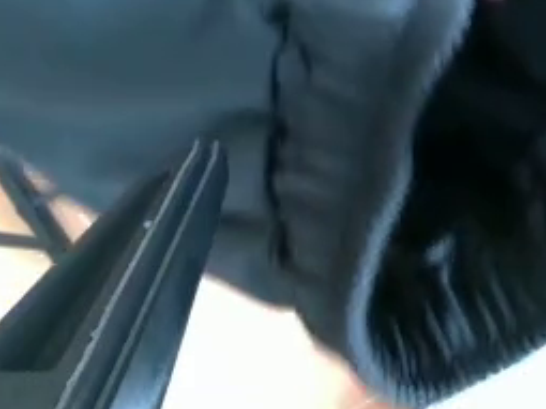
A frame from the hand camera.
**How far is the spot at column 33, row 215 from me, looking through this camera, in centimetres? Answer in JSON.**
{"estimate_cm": 138}

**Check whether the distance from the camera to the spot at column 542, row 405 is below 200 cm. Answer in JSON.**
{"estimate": true}

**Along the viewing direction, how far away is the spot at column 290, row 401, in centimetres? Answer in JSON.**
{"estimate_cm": 128}

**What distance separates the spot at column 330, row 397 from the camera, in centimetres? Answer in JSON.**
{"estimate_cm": 127}

